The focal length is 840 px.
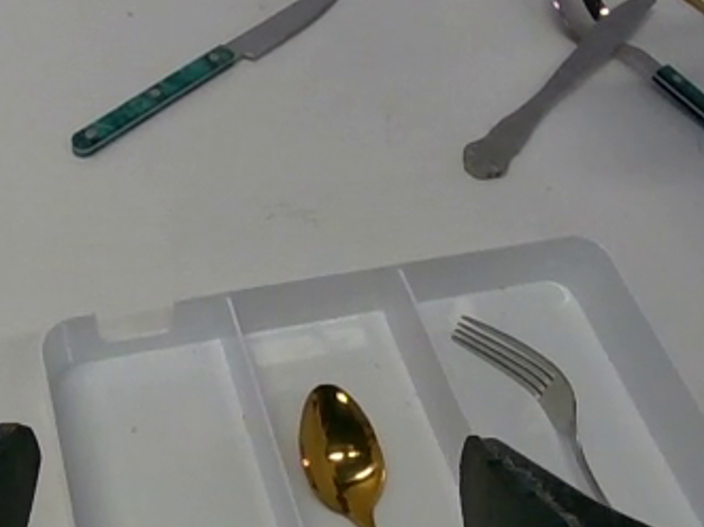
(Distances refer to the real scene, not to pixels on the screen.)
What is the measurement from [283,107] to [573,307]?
19.1 centimetres

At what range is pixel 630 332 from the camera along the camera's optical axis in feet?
1.33

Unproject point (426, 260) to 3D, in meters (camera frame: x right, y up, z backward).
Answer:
(0.034, 0.001, -0.404)

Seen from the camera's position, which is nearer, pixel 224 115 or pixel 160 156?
pixel 160 156

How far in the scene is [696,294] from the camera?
0.45m

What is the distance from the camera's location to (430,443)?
1.183ft

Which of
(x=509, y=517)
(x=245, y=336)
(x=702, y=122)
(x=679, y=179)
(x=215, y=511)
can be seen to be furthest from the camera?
(x=702, y=122)

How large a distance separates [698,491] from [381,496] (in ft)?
0.47

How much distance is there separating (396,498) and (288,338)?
86 mm

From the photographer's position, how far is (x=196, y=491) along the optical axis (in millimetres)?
324

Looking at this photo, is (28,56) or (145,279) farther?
(28,56)

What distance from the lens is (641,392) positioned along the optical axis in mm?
397

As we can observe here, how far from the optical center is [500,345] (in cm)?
40.2

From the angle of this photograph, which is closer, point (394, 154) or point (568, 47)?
point (394, 154)

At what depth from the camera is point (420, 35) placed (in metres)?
0.54

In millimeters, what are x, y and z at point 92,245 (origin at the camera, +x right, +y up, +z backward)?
(-124, 9, -392)

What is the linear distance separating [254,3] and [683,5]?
1.004ft

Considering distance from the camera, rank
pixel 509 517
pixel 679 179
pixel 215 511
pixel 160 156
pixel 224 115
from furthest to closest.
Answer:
pixel 679 179, pixel 224 115, pixel 160 156, pixel 215 511, pixel 509 517

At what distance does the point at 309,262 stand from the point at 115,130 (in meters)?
0.12

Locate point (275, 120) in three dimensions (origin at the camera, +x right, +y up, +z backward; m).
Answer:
(-0.043, 0.078, -0.470)

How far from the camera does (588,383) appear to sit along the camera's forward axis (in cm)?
40.0

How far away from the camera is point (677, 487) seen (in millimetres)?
374

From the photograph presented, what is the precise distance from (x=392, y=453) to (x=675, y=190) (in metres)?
0.25
